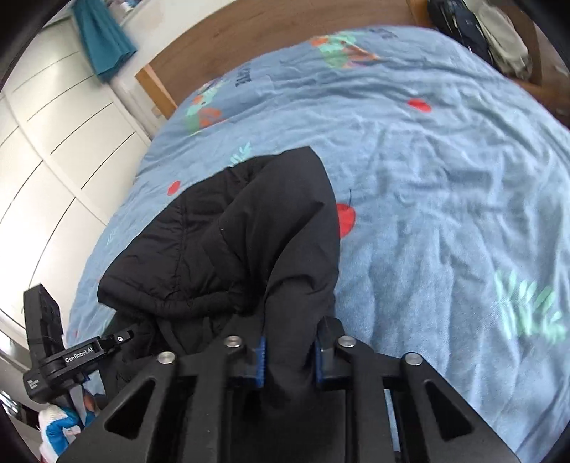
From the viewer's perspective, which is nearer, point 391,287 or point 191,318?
point 391,287

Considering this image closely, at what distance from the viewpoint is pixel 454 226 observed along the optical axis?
154 mm

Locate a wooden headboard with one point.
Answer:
(285, 39)

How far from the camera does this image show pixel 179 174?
1.633ft

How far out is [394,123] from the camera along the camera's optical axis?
0.266 metres

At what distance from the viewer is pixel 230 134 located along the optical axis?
1.637ft

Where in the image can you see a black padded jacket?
(221, 242)

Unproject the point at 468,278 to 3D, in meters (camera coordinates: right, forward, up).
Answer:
(0.138, 0.126, -0.028)

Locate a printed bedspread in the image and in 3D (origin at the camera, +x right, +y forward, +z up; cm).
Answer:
(445, 185), at (16.0, 17.8, 5.8)

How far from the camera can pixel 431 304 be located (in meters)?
0.132

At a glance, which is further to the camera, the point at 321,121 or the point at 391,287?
the point at 321,121

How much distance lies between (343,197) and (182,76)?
123.0cm

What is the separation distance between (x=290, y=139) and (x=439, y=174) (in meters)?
0.248

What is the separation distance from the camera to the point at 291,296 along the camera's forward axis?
0.339 feet

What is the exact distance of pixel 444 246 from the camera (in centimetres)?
15.0

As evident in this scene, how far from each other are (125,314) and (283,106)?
0.528 metres

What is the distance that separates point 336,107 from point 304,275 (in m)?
0.380

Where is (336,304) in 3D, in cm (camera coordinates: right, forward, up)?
(3.7, 16.8, -4.9)

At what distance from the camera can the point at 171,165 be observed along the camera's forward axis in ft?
1.945

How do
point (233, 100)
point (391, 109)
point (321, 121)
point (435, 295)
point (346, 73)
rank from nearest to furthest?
1. point (435, 295)
2. point (391, 109)
3. point (321, 121)
4. point (346, 73)
5. point (233, 100)
